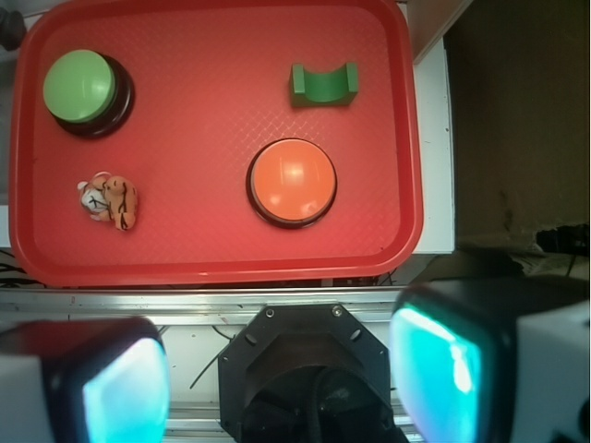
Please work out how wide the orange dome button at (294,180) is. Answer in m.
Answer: 0.087
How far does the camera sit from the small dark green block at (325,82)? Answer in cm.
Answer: 30.9
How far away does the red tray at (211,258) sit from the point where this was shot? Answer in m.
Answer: 0.317
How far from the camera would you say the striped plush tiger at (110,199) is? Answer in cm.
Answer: 29.8
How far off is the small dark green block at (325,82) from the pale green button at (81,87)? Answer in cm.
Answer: 24.0
